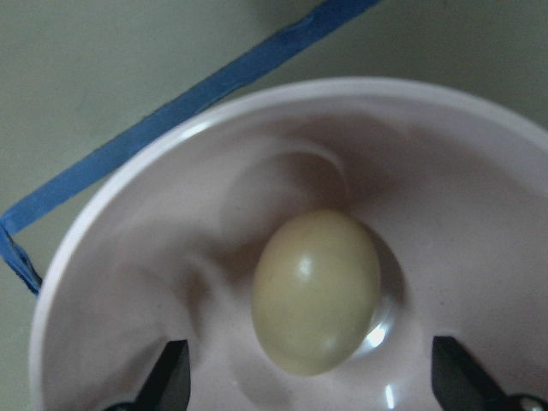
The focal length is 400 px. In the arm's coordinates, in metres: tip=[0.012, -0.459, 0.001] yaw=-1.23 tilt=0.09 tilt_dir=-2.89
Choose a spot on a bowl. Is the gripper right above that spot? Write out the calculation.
Bowl: at (440, 170)
Going straight down, the gripper lands at: (307, 349)
Gap right in the image ≈ 0.046 m
Gap up in the image ≈ 0.072 m
Image right, in the arm's axes = (cos(yaw), sin(yaw)) = (cos(-1.23), sin(-1.23)) = (0.334, -0.942)
Image up, in the arm's axes = (-sin(yaw), cos(yaw)) = (0.942, 0.334)
Move = gap right × image right + gap up × image up = 0.046 × (0.334, -0.942) + 0.072 × (0.942, 0.334) = (0.083, -0.019) m
Goal = tip + move = (0.012, -0.459) + (0.083, -0.019) = (0.095, -0.478) m
Length of the move = √(0.083² + (-0.019)²) = 0.085 m
Lined up (within 0.02 m)? 0.085 ≥ 0.02, so no
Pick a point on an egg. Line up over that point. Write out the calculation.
Egg: at (317, 280)
Going straight down, the gripper lands at: (307, 349)
Gap right in the image ≈ 0.001 m
Gap up in the image ≈ 0.040 m
Image right, in the arm's axes = (cos(yaw), sin(yaw)) = (cos(-1.23), sin(-1.23)) = (0.334, -0.942)
Image up, in the arm's axes = (-sin(yaw), cos(yaw)) = (0.942, 0.334)
Move = gap right × image right + gap up × image up = 0.001 × (0.334, -0.942) + 0.040 × (0.942, 0.334) = (0.038, 0.012) m
Goal = tip + move = (0.012, -0.459) + (0.038, 0.012) = (0.050, -0.447) m
Length of the move = √(0.038² + 0.012²) = 0.040 m
Lined up before moving (within 0.02 m)? 0.040 ≥ 0.02, so no
